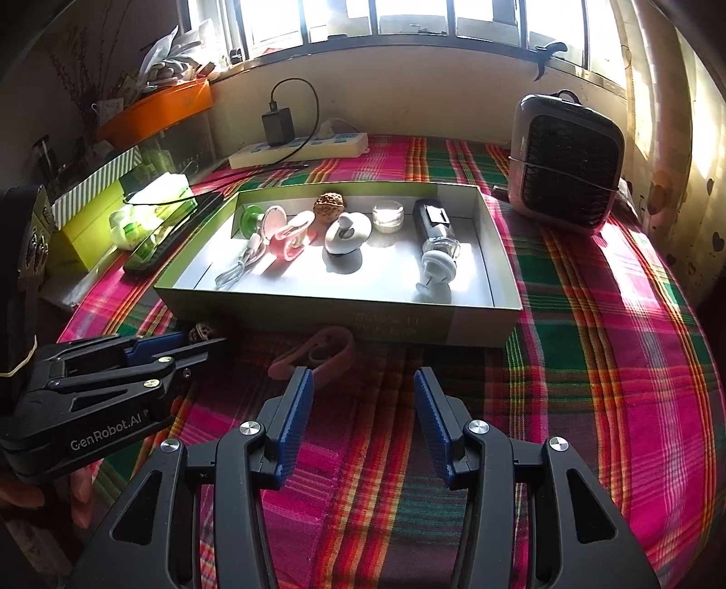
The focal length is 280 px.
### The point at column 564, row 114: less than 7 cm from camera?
No

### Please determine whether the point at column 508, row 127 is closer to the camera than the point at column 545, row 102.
No

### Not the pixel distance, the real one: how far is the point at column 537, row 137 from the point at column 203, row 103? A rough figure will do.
Around 59 cm

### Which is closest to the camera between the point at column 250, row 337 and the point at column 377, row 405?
The point at column 377, row 405

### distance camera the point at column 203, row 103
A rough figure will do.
Around 40 cm

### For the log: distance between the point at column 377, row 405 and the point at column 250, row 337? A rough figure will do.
Around 9 cm

